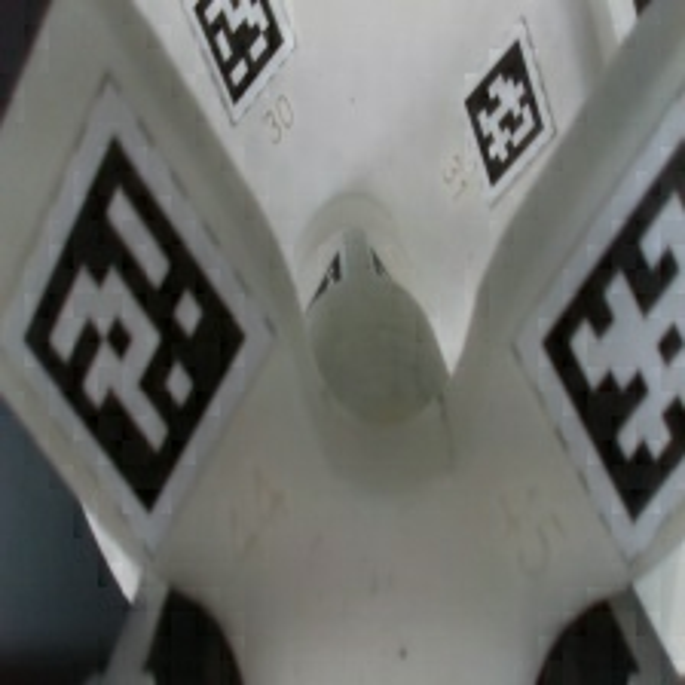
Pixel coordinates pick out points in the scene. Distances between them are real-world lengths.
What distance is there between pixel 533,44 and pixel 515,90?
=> about 0.4 inches
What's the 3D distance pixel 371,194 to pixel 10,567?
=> about 6.5 inches
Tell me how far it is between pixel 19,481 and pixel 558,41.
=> about 8.5 inches
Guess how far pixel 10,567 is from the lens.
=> about 7.6 inches
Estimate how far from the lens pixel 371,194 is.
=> about 6.7 inches
